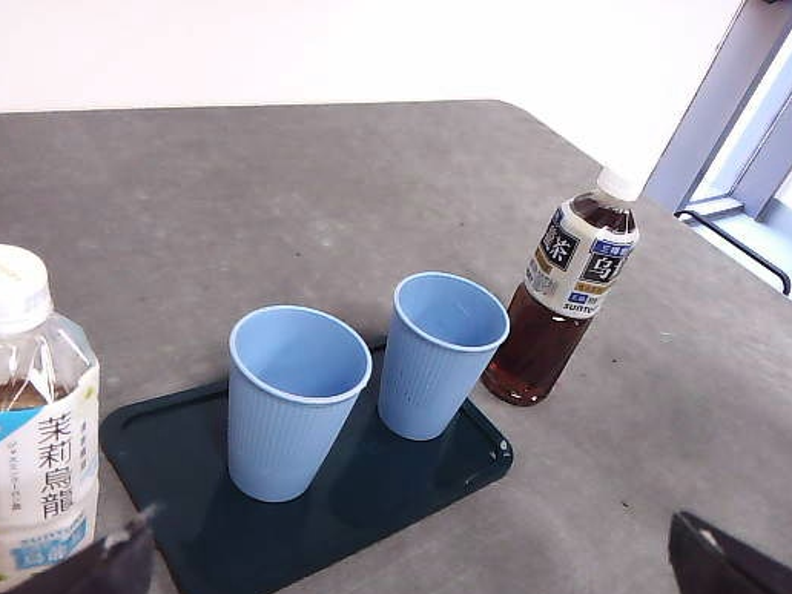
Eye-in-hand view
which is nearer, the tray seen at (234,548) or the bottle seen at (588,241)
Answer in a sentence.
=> In the depth comparison of the tray seen at (234,548) and the bottle seen at (588,241), the closer one is the tray.
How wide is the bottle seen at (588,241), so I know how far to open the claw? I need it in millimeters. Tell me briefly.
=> The bottle seen at (588,241) is roughly 64 millimeters across.
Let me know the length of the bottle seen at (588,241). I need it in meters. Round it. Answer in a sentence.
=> The maximum extent of the bottle seen at (588,241) is roughly 0.20 meters.
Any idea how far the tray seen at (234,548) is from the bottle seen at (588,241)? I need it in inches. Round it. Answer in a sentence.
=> In the real scene, the tray seen at (234,548) and the bottle seen at (588,241) are separated by 12 inches, point to point.
